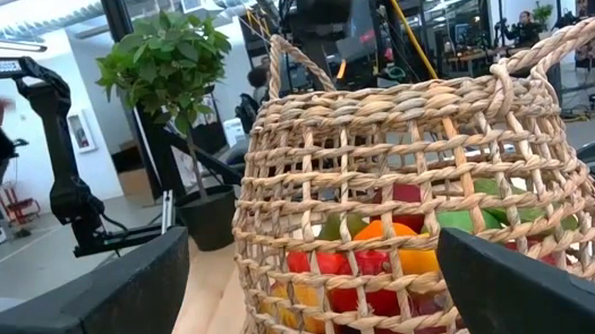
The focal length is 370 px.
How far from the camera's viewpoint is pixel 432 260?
0.727 ft

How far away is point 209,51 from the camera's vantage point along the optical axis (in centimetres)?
60.3

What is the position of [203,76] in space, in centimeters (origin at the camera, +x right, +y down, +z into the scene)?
(-15.9, -15.3, 62.1)

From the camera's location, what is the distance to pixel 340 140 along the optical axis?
0.261 meters

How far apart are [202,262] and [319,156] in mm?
464

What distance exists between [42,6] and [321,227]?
226.93 inches

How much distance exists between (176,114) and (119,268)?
2.014 feet

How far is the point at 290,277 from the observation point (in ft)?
0.828

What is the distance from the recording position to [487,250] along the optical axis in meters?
0.089

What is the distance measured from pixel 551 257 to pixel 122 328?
0.247 meters

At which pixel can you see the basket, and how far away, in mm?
(413,221), 234 mm

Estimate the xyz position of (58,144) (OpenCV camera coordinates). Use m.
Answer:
(-0.510, -0.049, 0.763)

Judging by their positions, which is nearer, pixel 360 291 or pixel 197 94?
pixel 360 291

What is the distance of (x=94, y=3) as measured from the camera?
185.22 inches

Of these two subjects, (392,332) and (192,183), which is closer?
(392,332)

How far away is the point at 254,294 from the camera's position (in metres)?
0.291

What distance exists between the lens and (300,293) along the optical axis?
9.99 inches

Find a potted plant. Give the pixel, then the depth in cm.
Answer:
(169, 56), 57.2 cm

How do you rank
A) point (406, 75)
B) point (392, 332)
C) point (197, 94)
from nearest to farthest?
point (392, 332), point (197, 94), point (406, 75)
